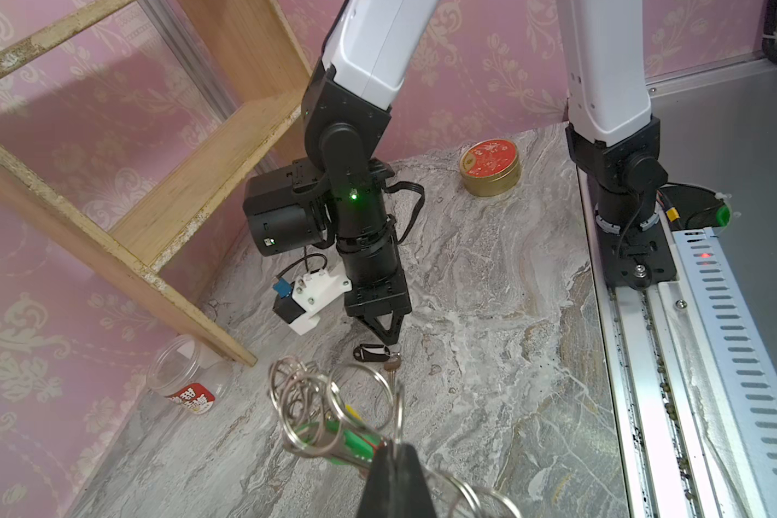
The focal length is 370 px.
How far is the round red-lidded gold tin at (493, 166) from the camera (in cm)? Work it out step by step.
True size ~ 9.4 cm
Endpoints: (461, 174), (519, 161)
Size in the image = sqrt((519 - 461)**2 + (174 - 161)**2) = 59 px
Distance = focal length * true size / size in the image = 370 * 9.4 / 59 = 58.9 cm
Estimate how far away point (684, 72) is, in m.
0.61
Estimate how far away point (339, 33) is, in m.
0.28
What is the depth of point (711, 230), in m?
0.43
